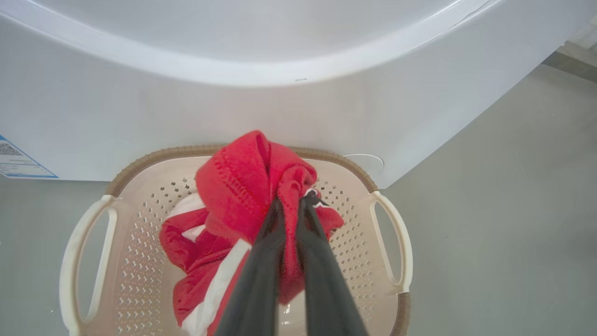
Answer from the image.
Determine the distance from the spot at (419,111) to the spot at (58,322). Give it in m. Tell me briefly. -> They're about 0.505m apart.
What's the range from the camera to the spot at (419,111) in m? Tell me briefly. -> Somewhere near 0.268m.
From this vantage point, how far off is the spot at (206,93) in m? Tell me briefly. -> Roughly 0.213m from the viewpoint.
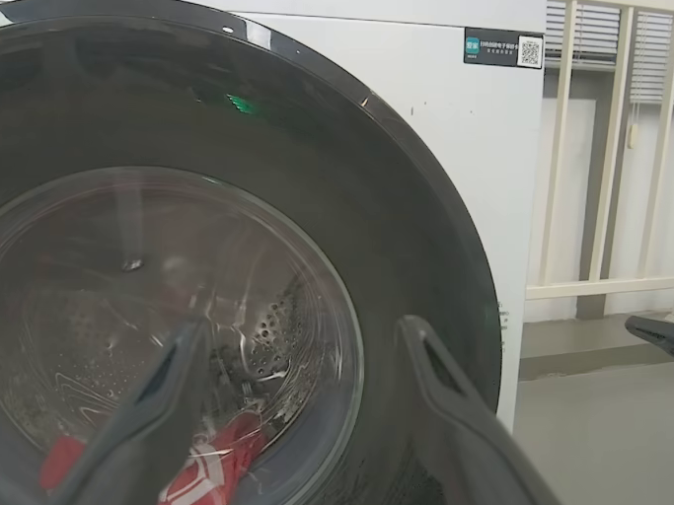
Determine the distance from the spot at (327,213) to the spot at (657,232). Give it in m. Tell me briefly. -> They're about 1.679m apart.
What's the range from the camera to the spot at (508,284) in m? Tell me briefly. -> Somewhere near 0.392m.
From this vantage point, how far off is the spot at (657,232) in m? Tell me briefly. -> Roughly 1.611m from the viewpoint.
